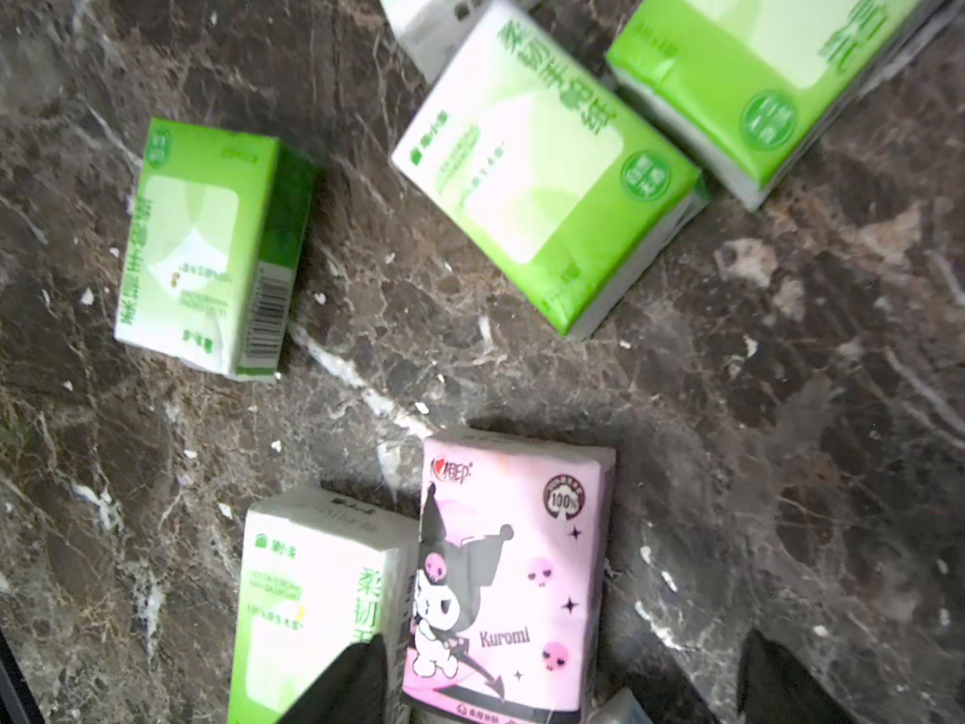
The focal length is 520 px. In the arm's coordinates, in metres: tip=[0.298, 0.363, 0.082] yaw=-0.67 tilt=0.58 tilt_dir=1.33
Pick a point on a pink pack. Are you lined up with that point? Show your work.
Pink pack: pixel (504, 588)
Spot straight below the gripper: (609, 571)
Gap right in the image ~ -0.027 m
Gap up in the image ~ -0.003 m
Image right, in the arm's axes = (cos(yaw), sin(yaw)) = (cos(-0.67), sin(-0.67)) = (0.784, -0.621)
Image up, in the arm's axes = (-sin(yaw), cos(yaw)) = (0.621, 0.784)
Move = gap right * image right + gap up * image up = -0.027 * (0.784, -0.621) + (-0.003) * (0.621, 0.784) = (-0.023, 0.014) m
Goal = tip + move = (0.298, 0.363) + (-0.023, 0.014) = (0.275, 0.377) m
Distance to move = sqrt((-0.023)**2 + 0.014**2) = 0.027 m
Lined up (within 0.02 m)? 0.027 >= 0.02, so no
